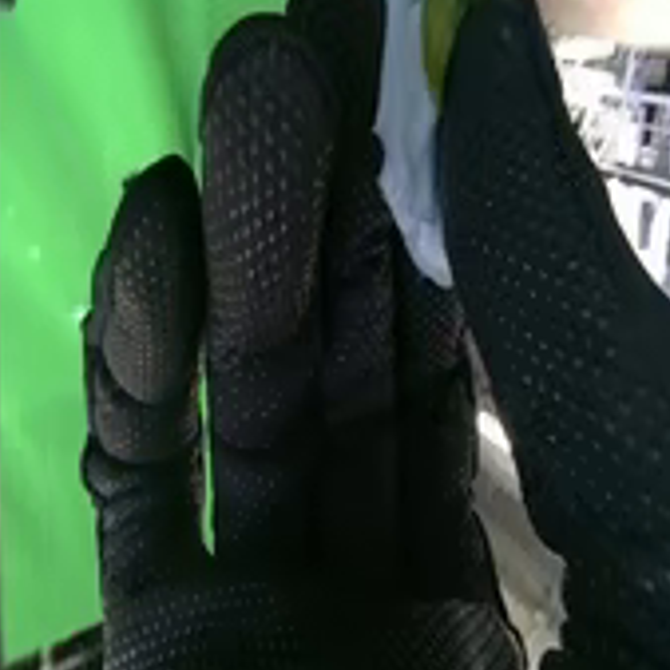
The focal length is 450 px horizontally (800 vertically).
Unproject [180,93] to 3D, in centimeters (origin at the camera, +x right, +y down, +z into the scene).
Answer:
(-40.7, -35.7, 113.7)

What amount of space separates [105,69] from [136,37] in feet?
0.290

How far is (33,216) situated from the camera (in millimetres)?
960

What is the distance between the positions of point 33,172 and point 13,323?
198 millimetres

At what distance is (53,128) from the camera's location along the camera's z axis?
3.149 ft

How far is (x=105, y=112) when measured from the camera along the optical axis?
1032 mm

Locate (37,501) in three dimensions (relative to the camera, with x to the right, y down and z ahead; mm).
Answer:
(-739, 233, 1065)

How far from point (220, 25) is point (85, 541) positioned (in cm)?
86.3

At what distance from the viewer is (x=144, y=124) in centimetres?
109.9

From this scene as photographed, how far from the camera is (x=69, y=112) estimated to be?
0.977m

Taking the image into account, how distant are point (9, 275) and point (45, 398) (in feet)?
0.631

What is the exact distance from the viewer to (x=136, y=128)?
108.9 cm

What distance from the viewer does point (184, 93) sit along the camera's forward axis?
1.144m

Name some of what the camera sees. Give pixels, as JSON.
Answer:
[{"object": "pale blue flower", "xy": [406, 89]}]

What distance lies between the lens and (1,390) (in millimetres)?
966
